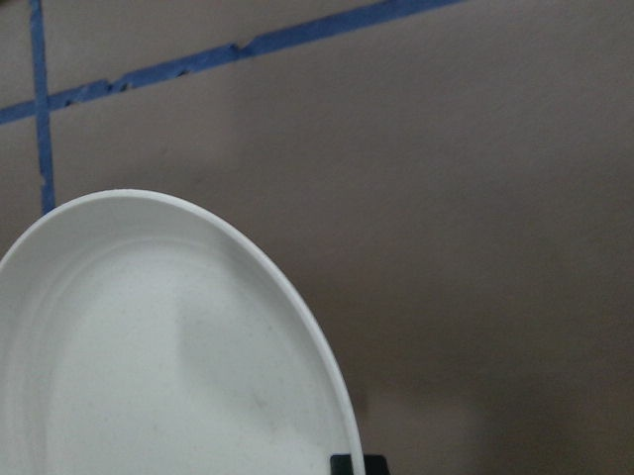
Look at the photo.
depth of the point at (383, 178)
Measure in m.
0.206 m
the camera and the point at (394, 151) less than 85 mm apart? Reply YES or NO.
NO
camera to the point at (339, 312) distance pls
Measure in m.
0.208 m
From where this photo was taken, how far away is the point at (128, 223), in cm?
19.1 cm
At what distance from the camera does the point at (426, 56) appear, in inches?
7.9 in
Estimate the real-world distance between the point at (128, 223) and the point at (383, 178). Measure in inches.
4.4 in
